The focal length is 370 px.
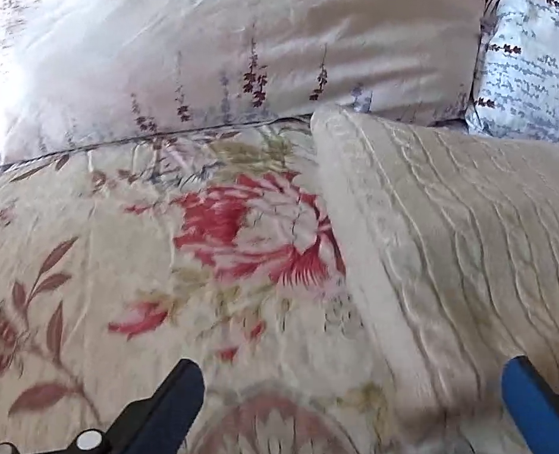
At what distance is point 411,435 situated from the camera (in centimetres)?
11.7

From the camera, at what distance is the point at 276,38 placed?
267 mm

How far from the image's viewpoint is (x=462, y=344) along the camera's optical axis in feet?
0.358

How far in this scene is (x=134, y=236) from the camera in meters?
0.224

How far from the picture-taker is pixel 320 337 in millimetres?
158

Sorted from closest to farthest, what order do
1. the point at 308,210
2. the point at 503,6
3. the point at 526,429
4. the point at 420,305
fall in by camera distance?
the point at 526,429
the point at 420,305
the point at 308,210
the point at 503,6

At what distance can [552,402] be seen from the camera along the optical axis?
64 millimetres

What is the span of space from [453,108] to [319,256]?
0.247 m

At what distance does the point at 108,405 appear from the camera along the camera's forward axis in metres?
0.139

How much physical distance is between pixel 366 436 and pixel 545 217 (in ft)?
0.455

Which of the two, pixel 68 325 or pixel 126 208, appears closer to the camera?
pixel 68 325

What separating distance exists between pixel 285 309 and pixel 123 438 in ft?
0.365

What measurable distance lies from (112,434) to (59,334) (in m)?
0.126

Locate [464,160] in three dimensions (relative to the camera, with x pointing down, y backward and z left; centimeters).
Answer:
(-4.0, -18.7, -10.4)

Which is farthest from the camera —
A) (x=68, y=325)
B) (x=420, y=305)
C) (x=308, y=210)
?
(x=308, y=210)

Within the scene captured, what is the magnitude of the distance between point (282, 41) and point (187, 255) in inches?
7.21

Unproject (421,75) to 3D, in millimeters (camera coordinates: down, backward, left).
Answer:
(-146, -303, -126)

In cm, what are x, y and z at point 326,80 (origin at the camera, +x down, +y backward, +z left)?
(-12.8, -30.0, -3.7)

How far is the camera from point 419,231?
141mm

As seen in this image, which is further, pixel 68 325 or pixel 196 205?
pixel 196 205

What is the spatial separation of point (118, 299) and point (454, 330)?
0.167 meters

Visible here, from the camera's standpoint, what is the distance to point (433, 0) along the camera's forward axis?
273mm

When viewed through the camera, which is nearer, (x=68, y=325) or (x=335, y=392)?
(x=335, y=392)
